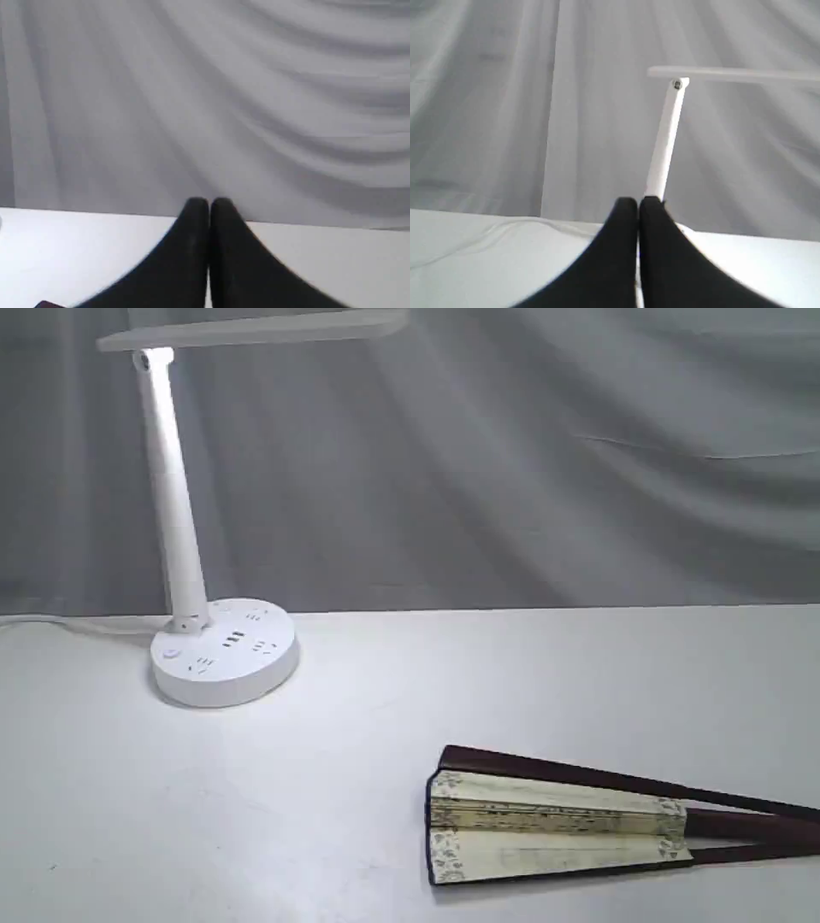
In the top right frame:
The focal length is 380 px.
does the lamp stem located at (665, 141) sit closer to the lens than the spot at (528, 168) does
yes
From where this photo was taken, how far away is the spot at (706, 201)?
160.4 centimeters
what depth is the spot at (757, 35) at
139.1 centimeters
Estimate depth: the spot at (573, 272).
7.7 centimeters
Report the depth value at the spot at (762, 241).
72.2 centimeters
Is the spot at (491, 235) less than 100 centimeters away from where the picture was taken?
yes
